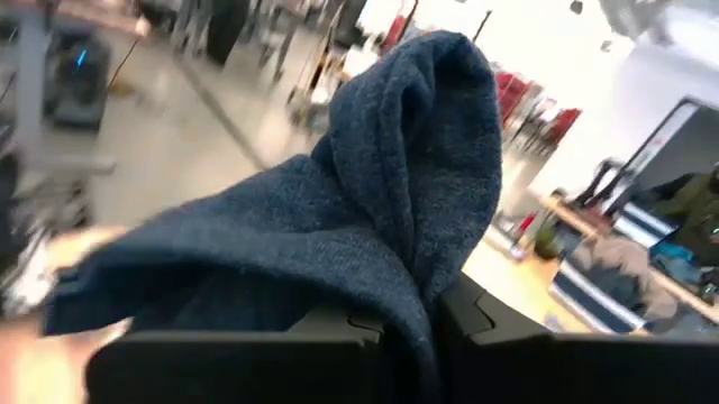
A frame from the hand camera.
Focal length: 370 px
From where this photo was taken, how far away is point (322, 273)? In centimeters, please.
7.4

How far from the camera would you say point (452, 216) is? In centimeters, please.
8.6

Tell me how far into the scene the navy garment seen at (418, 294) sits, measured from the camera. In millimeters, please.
77

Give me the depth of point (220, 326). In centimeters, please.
9.1

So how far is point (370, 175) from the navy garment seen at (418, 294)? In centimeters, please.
3.0

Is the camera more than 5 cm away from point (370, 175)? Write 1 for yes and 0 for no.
1

